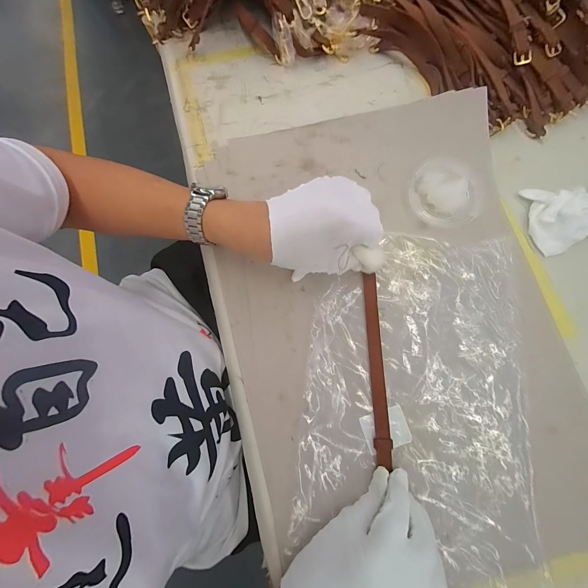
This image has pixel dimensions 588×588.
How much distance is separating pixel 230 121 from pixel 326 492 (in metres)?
0.516

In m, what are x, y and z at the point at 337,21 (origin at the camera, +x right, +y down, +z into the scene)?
(0.071, -0.442, 0.467)

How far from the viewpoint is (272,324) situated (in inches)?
14.00

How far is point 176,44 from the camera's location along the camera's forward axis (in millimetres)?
492

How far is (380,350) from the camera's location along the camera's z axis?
0.349m

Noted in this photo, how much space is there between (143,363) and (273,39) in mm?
525

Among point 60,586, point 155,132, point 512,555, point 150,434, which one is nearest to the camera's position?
point 60,586

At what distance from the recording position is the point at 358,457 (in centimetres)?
31.6

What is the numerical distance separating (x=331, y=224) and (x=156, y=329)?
0.642 feet

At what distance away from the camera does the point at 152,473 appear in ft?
0.778

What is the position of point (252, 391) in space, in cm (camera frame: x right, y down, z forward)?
(-4.7, 11.2, 32.9)

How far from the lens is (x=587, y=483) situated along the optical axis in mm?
298

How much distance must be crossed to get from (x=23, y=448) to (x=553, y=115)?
2.315ft

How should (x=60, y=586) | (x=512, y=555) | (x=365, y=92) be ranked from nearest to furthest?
(x=60, y=586) < (x=512, y=555) < (x=365, y=92)

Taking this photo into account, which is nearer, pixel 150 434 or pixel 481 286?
pixel 150 434

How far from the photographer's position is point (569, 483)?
301mm

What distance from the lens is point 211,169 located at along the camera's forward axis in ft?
1.365

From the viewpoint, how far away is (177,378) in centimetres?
28.8

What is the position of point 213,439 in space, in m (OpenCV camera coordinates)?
(-0.086, 0.157, 0.309)

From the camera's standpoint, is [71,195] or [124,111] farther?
[124,111]

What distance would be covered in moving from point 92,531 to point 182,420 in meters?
0.104

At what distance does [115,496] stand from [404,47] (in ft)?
2.264

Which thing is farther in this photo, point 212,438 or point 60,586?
point 212,438
